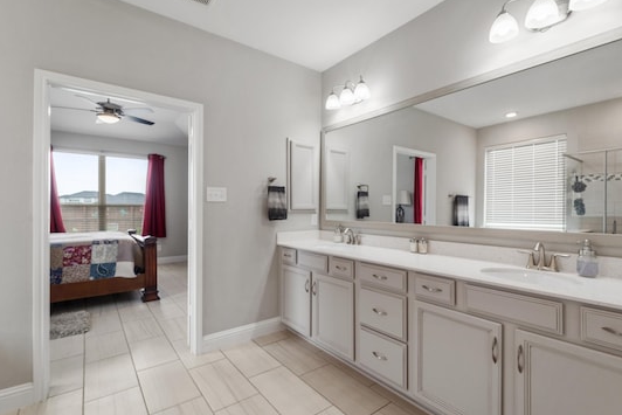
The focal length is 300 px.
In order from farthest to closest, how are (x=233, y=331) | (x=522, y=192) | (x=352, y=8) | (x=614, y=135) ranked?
(x=233, y=331) > (x=352, y=8) > (x=522, y=192) > (x=614, y=135)

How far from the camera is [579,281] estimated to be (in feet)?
4.46

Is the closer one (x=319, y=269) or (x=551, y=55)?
(x=551, y=55)

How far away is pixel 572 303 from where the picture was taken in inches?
45.2

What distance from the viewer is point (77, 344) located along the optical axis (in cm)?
279

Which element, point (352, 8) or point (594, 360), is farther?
point (352, 8)

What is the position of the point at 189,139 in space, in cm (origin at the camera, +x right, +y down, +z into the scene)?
(-103, -58, 263)

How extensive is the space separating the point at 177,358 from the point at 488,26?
10.9 feet

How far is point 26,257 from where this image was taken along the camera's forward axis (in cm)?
195

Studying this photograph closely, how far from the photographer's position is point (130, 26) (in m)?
2.27

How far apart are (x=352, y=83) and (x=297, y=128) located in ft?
2.27

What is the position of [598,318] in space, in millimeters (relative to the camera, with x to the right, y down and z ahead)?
(1078, 416, 1086)

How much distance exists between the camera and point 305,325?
259cm

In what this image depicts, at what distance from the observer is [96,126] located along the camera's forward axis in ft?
17.7

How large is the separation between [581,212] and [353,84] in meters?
2.08

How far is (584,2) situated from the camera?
4.62 feet

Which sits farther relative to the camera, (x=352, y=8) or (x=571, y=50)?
(x=352, y=8)

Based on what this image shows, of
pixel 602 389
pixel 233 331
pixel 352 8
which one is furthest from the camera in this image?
pixel 233 331

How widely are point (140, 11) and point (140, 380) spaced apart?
270 centimetres

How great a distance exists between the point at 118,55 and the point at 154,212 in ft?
15.7

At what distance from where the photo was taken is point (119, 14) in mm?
2224

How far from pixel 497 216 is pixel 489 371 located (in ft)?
3.01

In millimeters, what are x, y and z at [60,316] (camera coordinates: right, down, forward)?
(-2763, 1201, 3474)
